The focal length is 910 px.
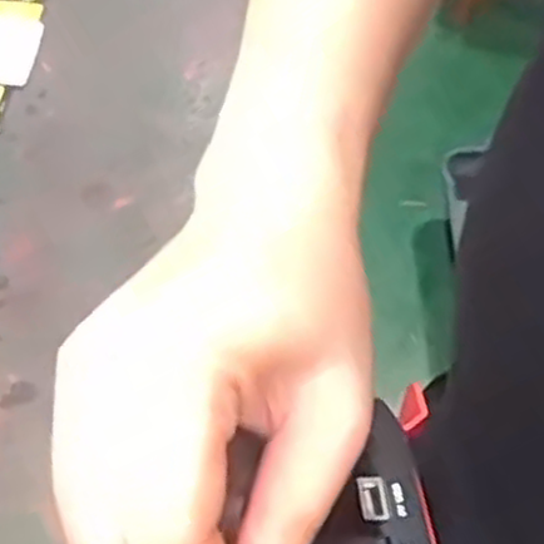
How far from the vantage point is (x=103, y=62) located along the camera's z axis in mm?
812

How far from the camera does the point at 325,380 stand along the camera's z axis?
229mm

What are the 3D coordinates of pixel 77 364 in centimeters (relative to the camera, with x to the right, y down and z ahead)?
(-5.0, 2.4, 22.7)

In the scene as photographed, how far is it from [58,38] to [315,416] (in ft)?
2.223

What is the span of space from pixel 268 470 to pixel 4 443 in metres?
0.407

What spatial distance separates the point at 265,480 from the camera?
22.7 cm

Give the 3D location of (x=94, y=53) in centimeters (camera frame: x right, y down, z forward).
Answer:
(-15.9, -19.4, 81.6)

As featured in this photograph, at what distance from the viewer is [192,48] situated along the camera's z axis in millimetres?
834

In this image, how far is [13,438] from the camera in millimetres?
589

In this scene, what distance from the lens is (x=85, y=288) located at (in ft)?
2.199

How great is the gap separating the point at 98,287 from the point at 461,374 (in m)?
0.481

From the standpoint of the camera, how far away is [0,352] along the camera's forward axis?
627 mm

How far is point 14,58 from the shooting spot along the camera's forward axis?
82.4cm

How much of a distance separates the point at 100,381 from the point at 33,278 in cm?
47.4

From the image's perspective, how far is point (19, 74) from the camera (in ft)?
2.677

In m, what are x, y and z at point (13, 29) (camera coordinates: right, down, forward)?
(-0.239, -0.223, 0.834)
